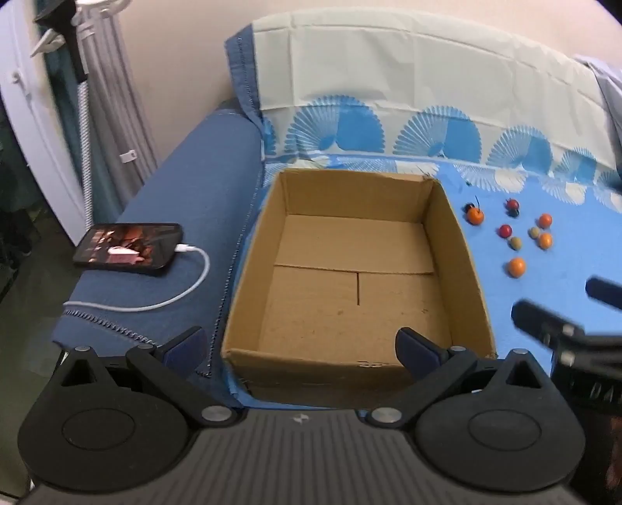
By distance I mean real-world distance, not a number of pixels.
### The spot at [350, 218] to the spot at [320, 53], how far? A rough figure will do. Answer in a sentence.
As the crow flies, the spot at [350, 218] to the spot at [320, 53] is 431 mm.

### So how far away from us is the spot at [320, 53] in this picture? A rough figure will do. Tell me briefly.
The spot at [320, 53] sits 578 mm from the camera.

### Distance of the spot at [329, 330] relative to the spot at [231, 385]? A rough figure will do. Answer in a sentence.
The spot at [231, 385] and the spot at [329, 330] sit about 151 mm from each other.

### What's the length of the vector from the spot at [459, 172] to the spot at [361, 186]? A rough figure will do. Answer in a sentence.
The 3D distance between the spot at [459, 172] and the spot at [361, 186] comes to 379 mm.

